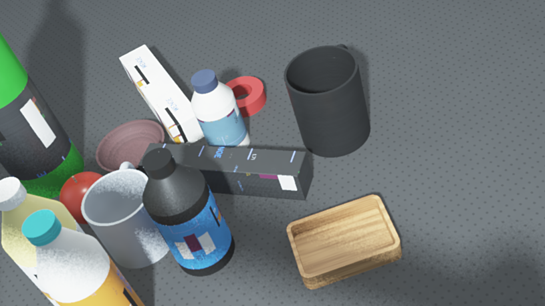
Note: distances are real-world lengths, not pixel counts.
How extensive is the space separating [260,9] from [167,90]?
0.795ft

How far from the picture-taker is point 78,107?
1013 mm

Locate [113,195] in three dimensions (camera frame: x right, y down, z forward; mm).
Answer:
(-184, 49, 791)

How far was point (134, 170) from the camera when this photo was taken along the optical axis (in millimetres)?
767

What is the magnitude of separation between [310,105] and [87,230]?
1.035 feet

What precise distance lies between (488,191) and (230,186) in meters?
0.292

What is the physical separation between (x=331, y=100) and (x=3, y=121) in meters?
0.381

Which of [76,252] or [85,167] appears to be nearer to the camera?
[76,252]

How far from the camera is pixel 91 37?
44.81 inches

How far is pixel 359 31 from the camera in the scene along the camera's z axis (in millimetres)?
974

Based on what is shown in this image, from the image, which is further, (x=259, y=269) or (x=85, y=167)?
(x=85, y=167)

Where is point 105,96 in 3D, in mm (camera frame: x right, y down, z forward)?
(-249, -84, 1015)

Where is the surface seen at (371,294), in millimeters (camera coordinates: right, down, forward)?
(99, 142, 679)

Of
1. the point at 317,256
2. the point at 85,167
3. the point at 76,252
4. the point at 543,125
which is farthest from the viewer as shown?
the point at 85,167

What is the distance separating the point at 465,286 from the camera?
0.660 m

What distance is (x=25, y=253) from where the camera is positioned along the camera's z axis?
64.6 centimetres

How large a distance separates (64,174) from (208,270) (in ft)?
0.865

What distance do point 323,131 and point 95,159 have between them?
1.076ft

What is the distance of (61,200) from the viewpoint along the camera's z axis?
0.813 meters

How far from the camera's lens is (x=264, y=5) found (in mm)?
1080

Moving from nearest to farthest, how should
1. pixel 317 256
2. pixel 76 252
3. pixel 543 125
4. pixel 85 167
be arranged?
pixel 76 252 < pixel 317 256 < pixel 543 125 < pixel 85 167

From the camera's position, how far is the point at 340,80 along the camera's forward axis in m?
0.834
